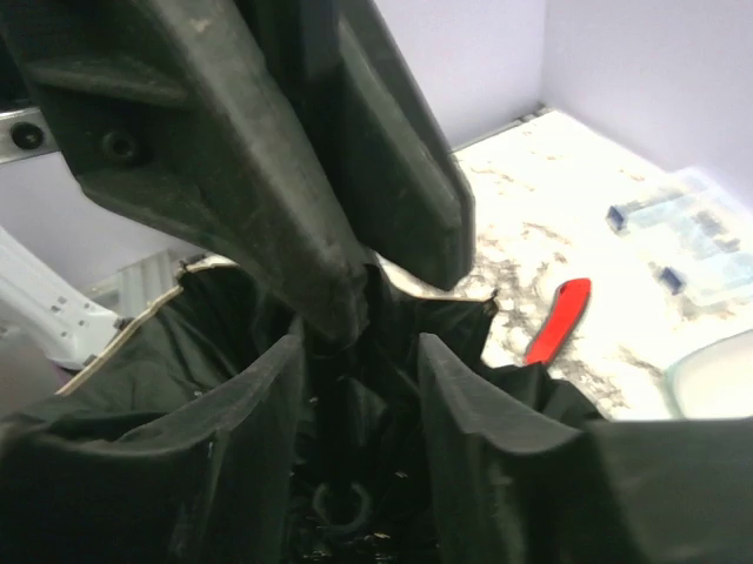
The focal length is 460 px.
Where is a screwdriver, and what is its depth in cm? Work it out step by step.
Pixel: (557, 322)
Edges: (547, 316), (573, 329)
Span in the image = sqrt((573 - 547)^2 + (329 - 316)^2) = 29 px
True span ≈ 3.3 cm
Depth = focal length * true span / span in the image = 460 * 3.3 / 29 = 52.3 cm
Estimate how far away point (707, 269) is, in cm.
53.1
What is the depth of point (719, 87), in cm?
56.1
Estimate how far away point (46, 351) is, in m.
0.463
